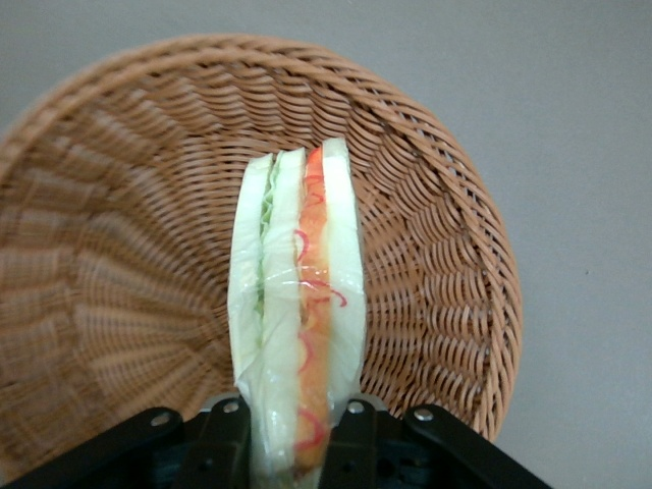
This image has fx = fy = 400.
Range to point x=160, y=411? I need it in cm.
About 11.5 centimetres.
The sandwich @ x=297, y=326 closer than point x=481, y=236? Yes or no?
Yes.
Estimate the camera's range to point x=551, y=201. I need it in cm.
About 25.0 centimetres from the camera.
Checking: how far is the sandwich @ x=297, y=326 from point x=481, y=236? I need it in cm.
Approximately 10.8 centimetres.
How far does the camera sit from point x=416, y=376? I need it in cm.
About 24.4 centimetres from the camera.
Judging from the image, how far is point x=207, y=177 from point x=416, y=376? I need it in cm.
Best guess: 17.5 centimetres.
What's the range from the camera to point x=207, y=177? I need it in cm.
The camera is 23.3 centimetres from point x=207, y=177.
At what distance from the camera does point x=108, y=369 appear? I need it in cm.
It's 24.6 centimetres away.
